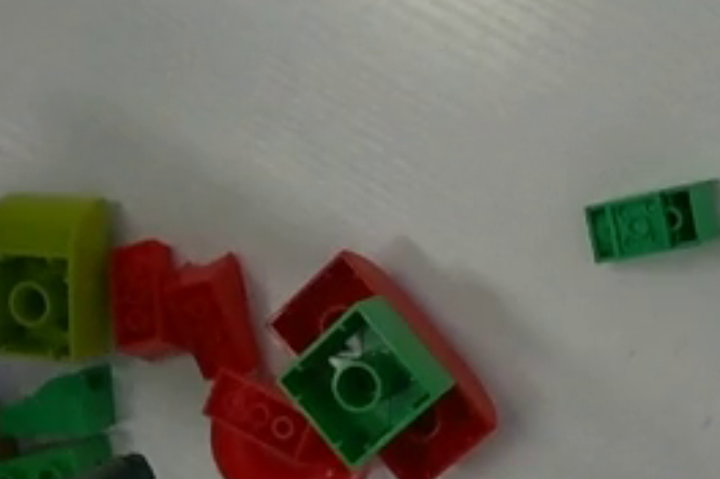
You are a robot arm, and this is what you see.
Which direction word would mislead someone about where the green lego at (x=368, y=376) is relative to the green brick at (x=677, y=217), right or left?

Right.

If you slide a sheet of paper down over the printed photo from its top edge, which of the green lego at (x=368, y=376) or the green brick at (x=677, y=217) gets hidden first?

The green brick.

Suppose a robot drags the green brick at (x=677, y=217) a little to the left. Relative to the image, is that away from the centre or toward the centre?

Toward the centre.

